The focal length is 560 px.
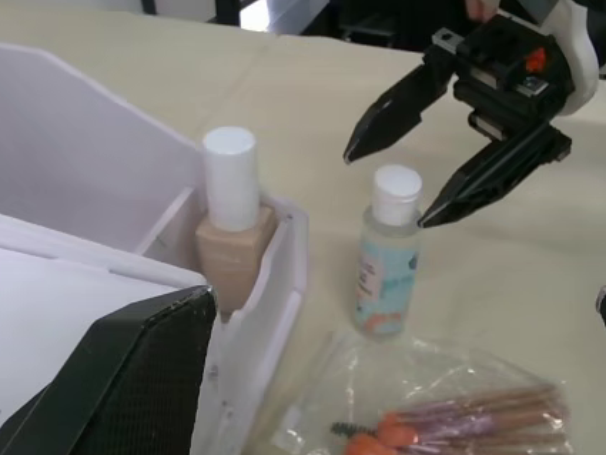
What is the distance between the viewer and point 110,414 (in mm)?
63

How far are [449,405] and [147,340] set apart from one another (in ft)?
0.800

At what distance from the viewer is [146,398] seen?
0.072 meters

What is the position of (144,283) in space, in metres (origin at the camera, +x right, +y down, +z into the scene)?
(-0.051, 0.018, 0.185)

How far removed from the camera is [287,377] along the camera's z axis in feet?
0.992

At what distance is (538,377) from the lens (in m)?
0.297

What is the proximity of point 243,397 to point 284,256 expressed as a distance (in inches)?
2.99

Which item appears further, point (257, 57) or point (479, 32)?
point (257, 57)

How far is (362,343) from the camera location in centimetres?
32.0

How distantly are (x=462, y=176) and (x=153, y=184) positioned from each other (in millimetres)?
156

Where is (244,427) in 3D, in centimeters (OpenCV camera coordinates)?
(-2.7, 9.2, 25.7)

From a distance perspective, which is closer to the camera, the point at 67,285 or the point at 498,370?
the point at 67,285

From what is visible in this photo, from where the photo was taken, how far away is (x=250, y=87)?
599 millimetres

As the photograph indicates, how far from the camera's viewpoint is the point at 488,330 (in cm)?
32.6

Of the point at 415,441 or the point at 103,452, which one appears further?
the point at 415,441

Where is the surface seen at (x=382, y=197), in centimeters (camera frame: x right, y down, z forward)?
(3.8, -1.4, 26.4)

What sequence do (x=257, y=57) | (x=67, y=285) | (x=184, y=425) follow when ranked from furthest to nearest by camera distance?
(x=257, y=57)
(x=67, y=285)
(x=184, y=425)

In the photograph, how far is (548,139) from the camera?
261 millimetres

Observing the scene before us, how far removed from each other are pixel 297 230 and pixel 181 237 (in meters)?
0.060

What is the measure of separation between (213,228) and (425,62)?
0.489 ft

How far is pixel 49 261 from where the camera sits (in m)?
0.192

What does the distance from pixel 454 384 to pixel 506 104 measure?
0.486ft

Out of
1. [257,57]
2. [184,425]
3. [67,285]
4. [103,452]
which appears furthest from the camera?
[257,57]
